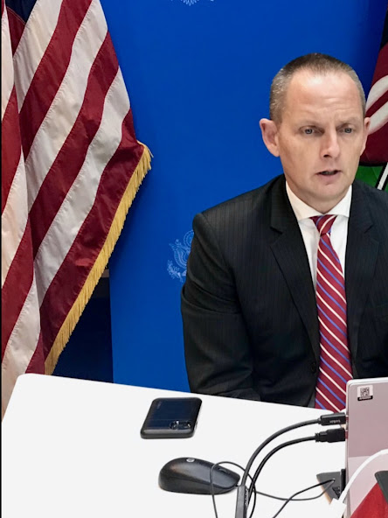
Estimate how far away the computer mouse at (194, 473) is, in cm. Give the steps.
Opposite edges: (158, 473), (239, 480)
Physical size across the view ~ 10.7 cm
Size in pixels = sqrt((239 - 158)**2 + (480 - 473)**2) = 81 px
Focal length ~ 1870 px
Depth = focal length * physical size / size in pixels = 1870 * 10.7 / 81 = 247.0 cm
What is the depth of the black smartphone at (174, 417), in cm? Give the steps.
Opposite edges: (145, 417), (198, 417)
Physical size across the view ~ 7.5 cm
Size in pixels = 198 - 145 = 53 px
Depth = focal length * physical size / size in pixels = 1870 * 7.5 / 53 = 264.6 cm
